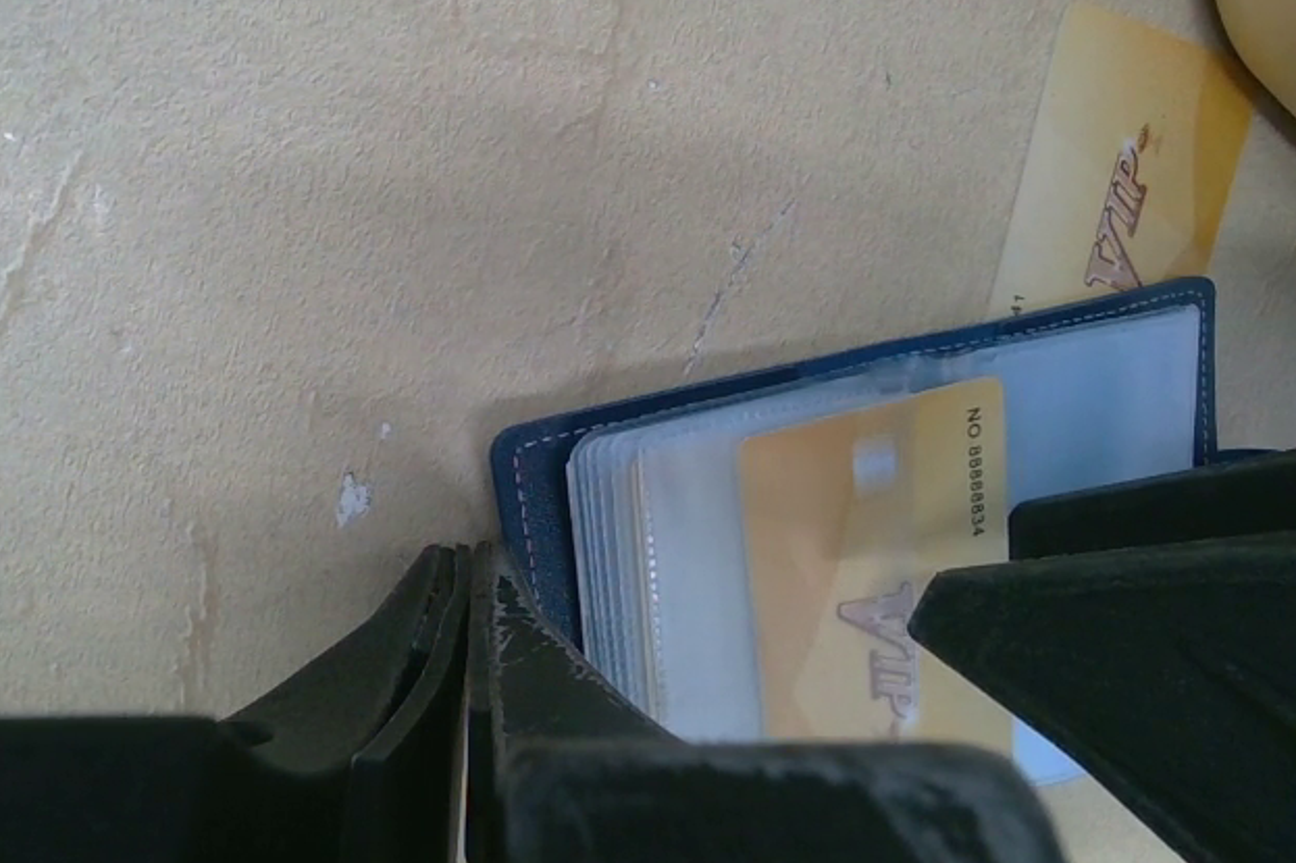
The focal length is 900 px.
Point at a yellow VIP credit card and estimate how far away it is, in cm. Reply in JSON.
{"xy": [1143, 117], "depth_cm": 17.7}
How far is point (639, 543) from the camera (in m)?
0.151
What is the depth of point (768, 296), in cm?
16.1
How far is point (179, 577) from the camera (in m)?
0.141
